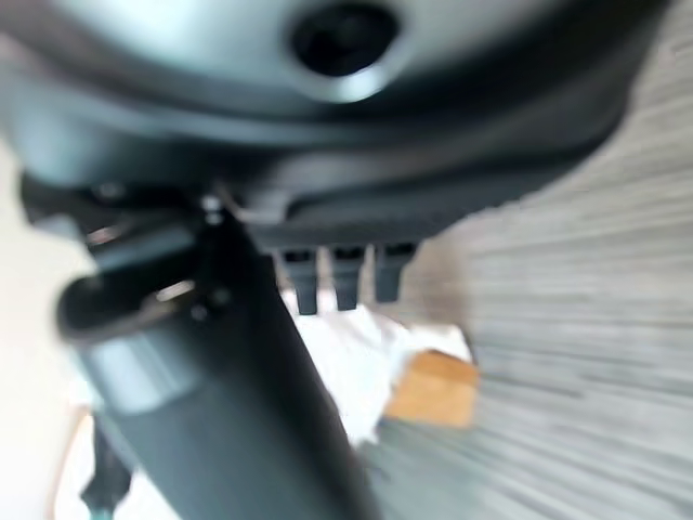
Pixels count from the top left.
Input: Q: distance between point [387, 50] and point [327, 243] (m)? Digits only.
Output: 0.046
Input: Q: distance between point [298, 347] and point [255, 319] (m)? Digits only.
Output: 0.015
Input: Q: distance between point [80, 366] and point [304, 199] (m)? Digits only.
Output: 0.057
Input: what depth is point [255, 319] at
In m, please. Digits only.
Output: 0.074
